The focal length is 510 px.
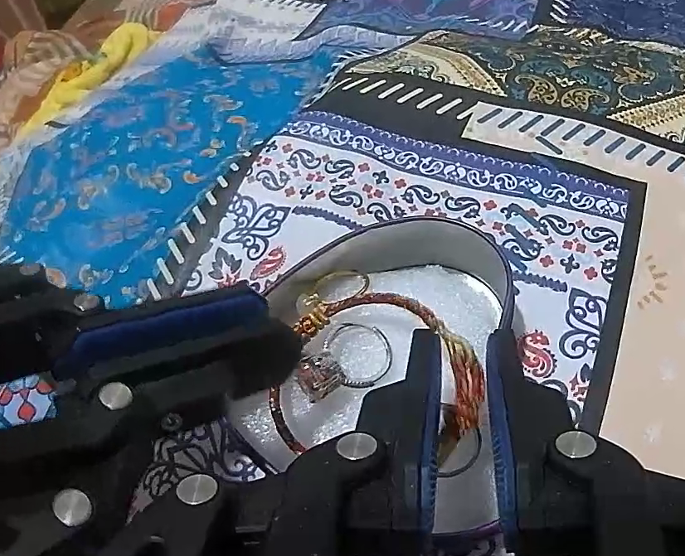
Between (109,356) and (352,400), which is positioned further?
(352,400)

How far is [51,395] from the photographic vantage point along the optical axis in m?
0.197

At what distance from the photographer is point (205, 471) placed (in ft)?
0.533

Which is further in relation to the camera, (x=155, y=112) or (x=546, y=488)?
(x=155, y=112)

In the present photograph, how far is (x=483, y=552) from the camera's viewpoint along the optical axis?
13.2 cm

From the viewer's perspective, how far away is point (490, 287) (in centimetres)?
15.6

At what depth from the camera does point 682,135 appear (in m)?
0.196

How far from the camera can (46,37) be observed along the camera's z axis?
0.842m

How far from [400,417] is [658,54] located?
11.82 inches

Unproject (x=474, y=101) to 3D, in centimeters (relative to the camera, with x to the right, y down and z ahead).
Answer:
(6.2, -8.4, 22.8)

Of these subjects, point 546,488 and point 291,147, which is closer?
point 546,488

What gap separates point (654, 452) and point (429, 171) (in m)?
0.143

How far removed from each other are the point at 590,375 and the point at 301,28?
38.6cm

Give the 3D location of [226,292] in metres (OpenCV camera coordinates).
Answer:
(-0.029, 0.004, 0.128)

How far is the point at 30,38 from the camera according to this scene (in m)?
0.850

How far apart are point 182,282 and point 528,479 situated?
0.568 feet

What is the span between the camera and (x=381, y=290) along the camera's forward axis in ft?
0.544
